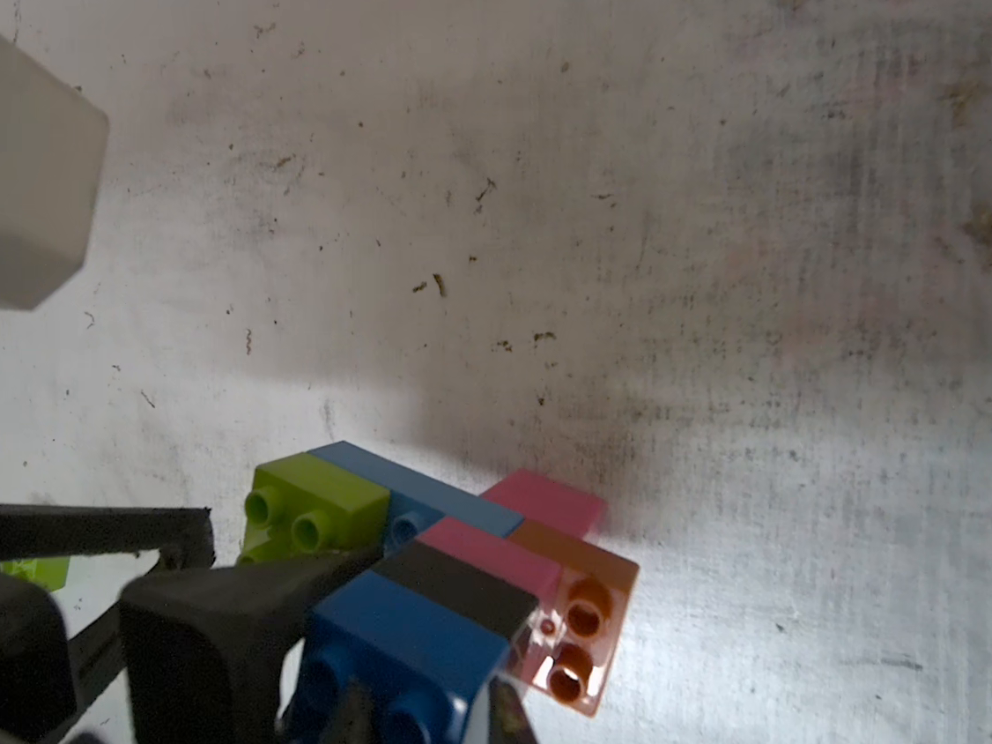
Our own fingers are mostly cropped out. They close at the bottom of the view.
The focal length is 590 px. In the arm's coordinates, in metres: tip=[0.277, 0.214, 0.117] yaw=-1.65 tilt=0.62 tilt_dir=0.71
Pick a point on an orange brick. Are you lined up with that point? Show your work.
Orange brick: at (578, 621)
Going straight down, the gripper lands at: (434, 724)
Error right in the image ≈ 0.008 m
Error up in the image ≈ -0.005 m (as if seen from straight overhead; perspective puts the point's pixel above the landing spot)
Image right, in the arm's axes = (cos(yaw), sin(yaw)) = (cos(-1.65), sin(-1.65)) = (-0.079, -0.997)
Image up, in the arm's axes = (-sin(yaw), cos(yaw)) = (0.997, -0.079)
Move = error right × image right + error up × image up = 0.008 × (-0.079, -0.997) + (-0.005) × (0.997, -0.079) = (-0.006, -0.008) m
Target = tip + move = (0.277, 0.214) + (-0.006, -0.008) = (0.271, 0.206) m
Length of the move = √((-0.006)² + (-0.008)²) = 0.010 m
Lined up (within 0.02 m)? 0.010 < 0.02, so yes
